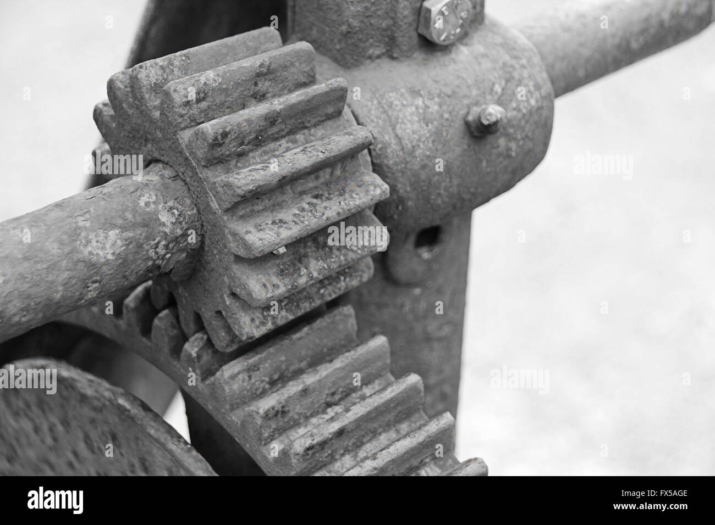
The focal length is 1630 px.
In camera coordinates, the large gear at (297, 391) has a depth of 66 centimetres.
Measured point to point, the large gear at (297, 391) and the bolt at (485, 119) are 13 centimetres apart.
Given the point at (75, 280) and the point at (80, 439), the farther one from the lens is the point at (80, 439).
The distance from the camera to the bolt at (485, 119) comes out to 67 centimetres.
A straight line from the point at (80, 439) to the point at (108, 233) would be 14 centimetres long.
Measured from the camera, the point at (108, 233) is 61 centimetres away.
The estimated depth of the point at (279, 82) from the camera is 64 centimetres.
